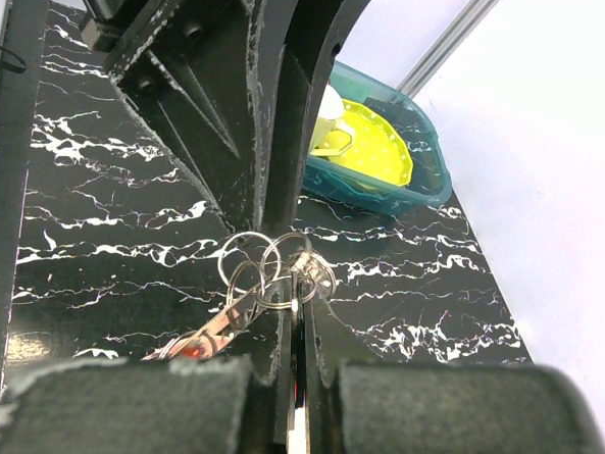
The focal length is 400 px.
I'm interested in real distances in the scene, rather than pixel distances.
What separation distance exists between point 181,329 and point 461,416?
15.75 inches

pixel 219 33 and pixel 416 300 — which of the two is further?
pixel 416 300

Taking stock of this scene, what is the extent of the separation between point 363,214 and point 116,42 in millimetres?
514

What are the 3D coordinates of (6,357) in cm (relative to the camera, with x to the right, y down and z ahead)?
(-24.1, 10.6, 31.8)

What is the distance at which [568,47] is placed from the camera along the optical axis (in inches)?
24.64

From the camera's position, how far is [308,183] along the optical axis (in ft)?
1.869

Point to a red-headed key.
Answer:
(192, 344)

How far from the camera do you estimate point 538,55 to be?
0.667 metres

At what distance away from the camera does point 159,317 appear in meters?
0.393

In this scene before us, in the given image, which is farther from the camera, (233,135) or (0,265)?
(0,265)

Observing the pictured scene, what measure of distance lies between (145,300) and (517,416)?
1.339 ft

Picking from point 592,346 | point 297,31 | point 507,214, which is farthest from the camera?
point 507,214

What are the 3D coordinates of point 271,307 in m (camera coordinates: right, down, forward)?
(-0.009, 0.023, 0.113)

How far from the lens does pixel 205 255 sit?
17.90 inches

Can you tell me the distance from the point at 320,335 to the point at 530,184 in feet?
2.278

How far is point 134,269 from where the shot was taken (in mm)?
406

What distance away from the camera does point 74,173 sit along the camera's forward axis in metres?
0.431

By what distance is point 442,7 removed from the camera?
0.749m
